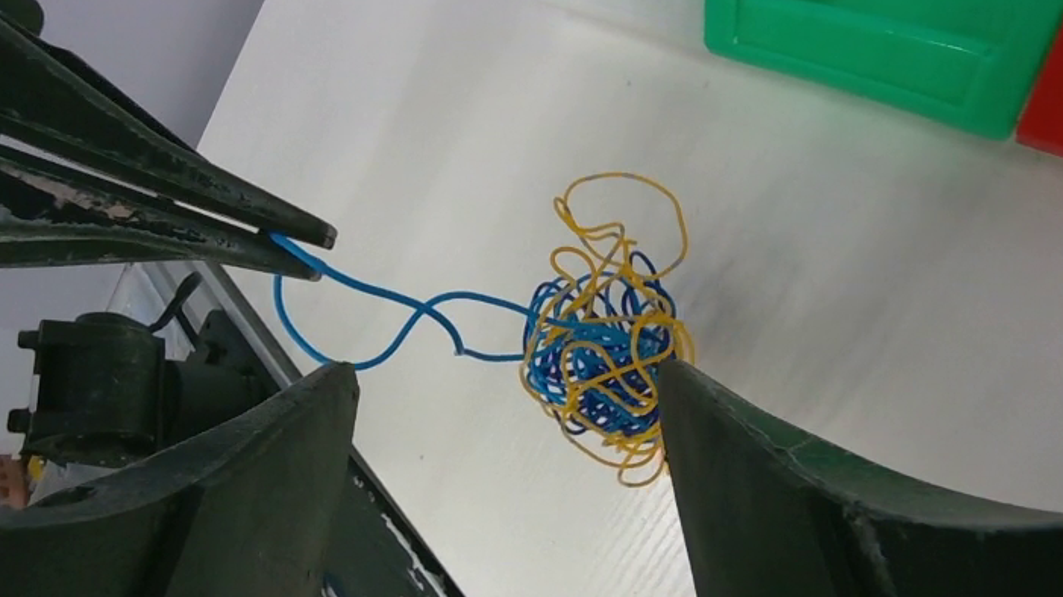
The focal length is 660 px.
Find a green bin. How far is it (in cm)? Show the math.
Pixel: (921, 41)
Endpoints: (705, 34), (1053, 34)
Apparent span = 1053 - 705 = 348 px
Actual span ≈ 11.9 cm
Depth = focal length * actual span / apparent span = 660 * 11.9 / 348 = 22.6 cm
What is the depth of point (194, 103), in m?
0.664
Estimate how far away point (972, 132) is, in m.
0.218
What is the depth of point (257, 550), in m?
0.091
